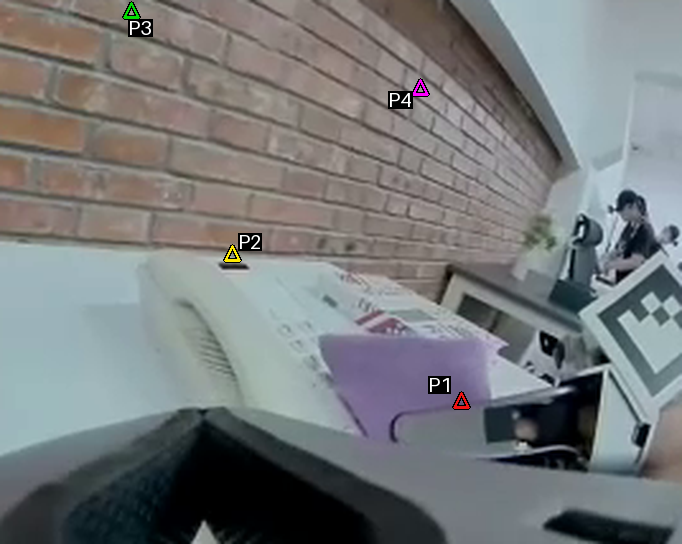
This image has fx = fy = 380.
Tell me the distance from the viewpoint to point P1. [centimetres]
25.1 centimetres

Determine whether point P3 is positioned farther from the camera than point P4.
Nope

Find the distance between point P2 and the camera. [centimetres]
67.5 centimetres

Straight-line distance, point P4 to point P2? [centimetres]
64.8 centimetres

